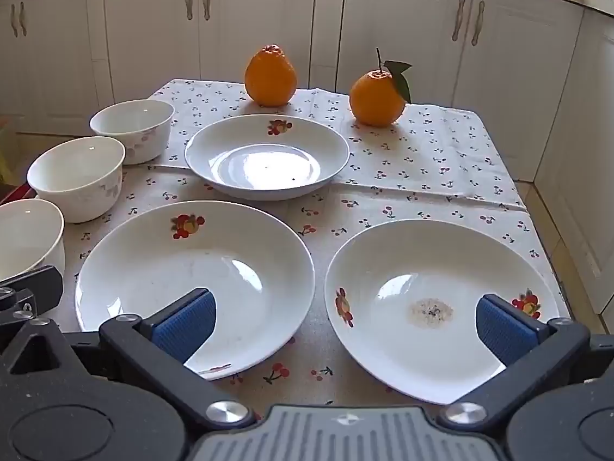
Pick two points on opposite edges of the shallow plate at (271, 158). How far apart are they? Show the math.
Real size ≈ 17.9 cm
Edges: (185, 155), (347, 159)
Size in pixels = sqrt((347 - 185)^2 + (159 - 155)^2) = 162 px
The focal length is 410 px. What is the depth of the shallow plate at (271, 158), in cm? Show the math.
Depth = focal length * real size / size in pixels = 410 * 17.9 / 162 = 45.3 cm
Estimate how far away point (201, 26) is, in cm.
115.9
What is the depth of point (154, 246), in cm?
32.0
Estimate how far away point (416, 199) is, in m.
0.44
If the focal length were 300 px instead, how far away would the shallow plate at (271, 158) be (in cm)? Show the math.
Depth = focal length * real size / size in pixels = 300 * 17.9 / 162 = 33.1 cm
